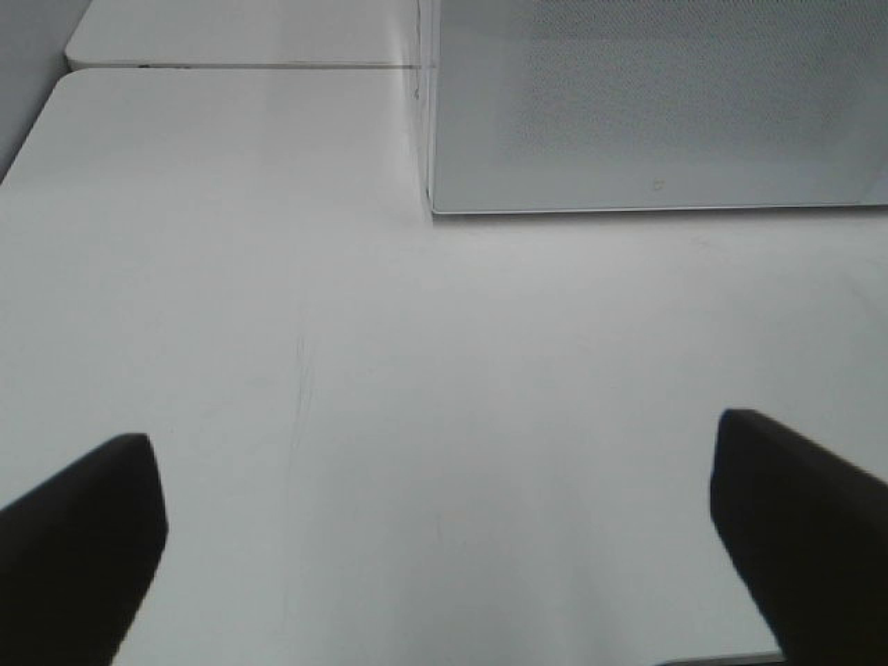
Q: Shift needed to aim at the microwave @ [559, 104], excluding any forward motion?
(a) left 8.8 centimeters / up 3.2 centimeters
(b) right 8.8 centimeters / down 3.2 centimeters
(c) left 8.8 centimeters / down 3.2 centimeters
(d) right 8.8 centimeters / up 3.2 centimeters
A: (d) right 8.8 centimeters / up 3.2 centimeters
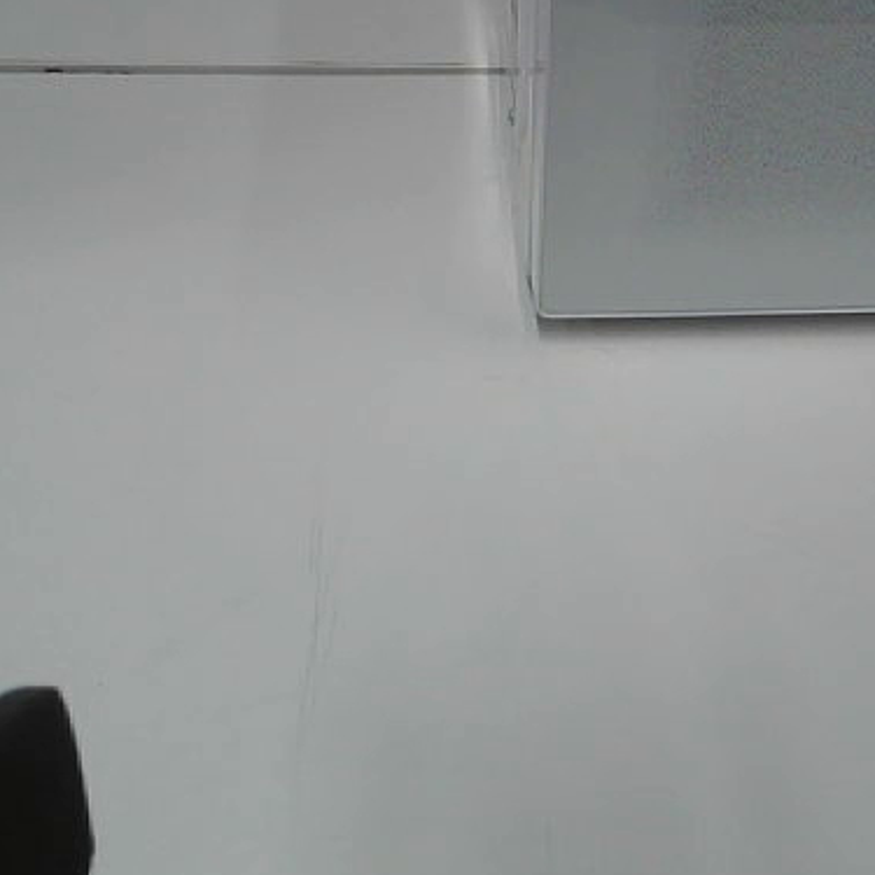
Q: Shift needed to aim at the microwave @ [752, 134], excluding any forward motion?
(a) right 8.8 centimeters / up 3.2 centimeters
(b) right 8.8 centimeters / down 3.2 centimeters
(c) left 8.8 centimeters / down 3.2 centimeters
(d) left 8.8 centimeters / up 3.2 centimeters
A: (a) right 8.8 centimeters / up 3.2 centimeters
